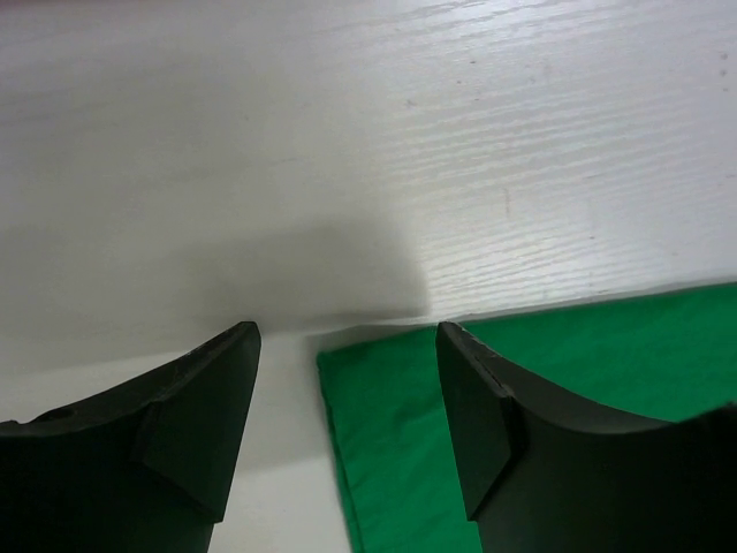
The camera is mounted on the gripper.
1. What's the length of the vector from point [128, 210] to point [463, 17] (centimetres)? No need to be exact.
11
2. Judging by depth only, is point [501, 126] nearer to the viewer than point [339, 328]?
Yes
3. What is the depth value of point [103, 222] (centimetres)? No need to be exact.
13
